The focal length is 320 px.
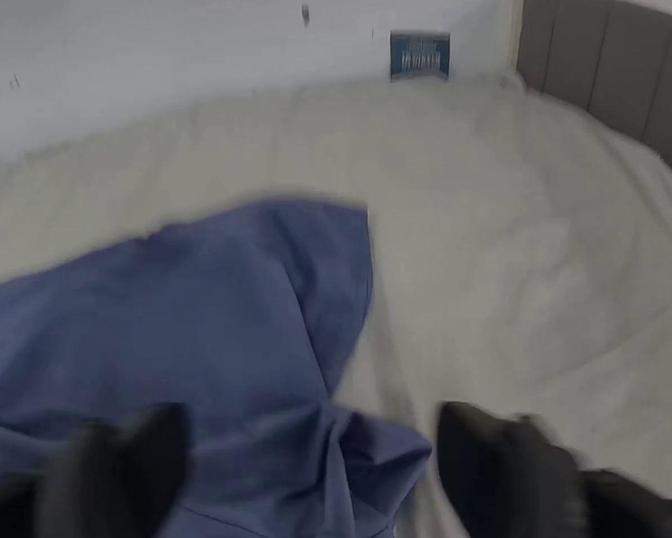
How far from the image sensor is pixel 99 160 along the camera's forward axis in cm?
50.4

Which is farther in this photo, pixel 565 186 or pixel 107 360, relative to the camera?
pixel 565 186

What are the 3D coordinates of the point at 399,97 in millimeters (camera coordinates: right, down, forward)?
(134, -349, 590)

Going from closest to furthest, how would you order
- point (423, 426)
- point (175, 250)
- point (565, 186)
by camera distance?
1. point (423, 426)
2. point (175, 250)
3. point (565, 186)

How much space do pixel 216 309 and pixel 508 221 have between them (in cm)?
27.7

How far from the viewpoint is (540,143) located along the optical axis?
1.323 ft

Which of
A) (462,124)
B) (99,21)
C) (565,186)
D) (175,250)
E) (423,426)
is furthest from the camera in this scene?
(99,21)

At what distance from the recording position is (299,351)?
8.14 inches

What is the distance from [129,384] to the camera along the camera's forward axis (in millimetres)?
192

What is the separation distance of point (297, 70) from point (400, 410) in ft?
2.828

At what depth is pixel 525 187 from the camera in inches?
12.78

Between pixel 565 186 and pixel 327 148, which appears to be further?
pixel 327 148

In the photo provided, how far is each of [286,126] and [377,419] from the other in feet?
1.539

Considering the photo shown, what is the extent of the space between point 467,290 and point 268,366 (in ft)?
0.520

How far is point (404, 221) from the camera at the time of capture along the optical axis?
0.296 meters

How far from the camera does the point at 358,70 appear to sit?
2.555 ft

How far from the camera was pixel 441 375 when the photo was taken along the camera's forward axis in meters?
0.195

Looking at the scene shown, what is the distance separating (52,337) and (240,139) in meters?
0.390

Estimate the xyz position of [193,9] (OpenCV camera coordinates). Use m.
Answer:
(-0.357, -0.672, 0.593)

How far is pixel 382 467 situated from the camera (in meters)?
0.153

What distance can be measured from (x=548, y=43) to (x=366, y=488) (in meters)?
0.901

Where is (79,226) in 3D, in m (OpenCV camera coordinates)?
(-0.339, -0.056, 0.333)

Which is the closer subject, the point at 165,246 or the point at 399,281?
the point at 399,281
